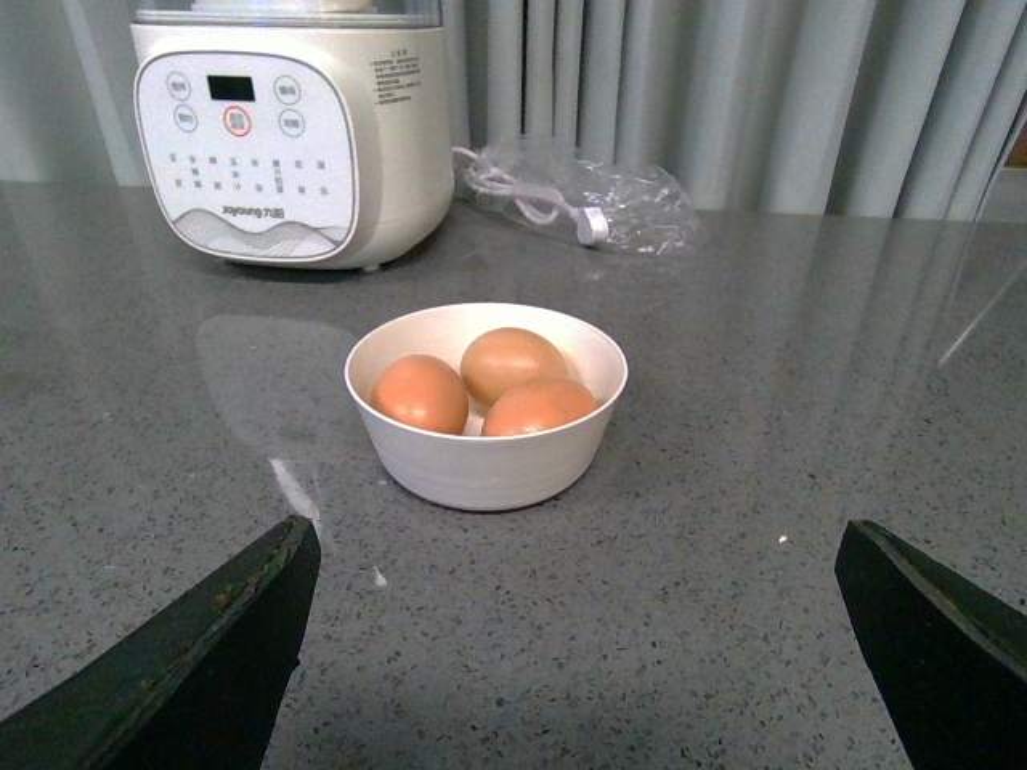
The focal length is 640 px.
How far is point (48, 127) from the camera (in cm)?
71.7
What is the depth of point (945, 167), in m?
0.64
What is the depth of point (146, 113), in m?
0.41
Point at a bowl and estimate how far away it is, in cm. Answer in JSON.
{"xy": [469, 472], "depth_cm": 23.6}
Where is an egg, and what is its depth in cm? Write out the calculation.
Pixel: (419, 392)
Edges: (378, 376), (467, 406)
Size in pixels = √((467 − 378)² + (406 − 376)²) = 94 px
Real size ≈ 4.0 cm
Depth = focal length × real size / size in pixels = 640 × 4.0 / 94 = 27.2 cm
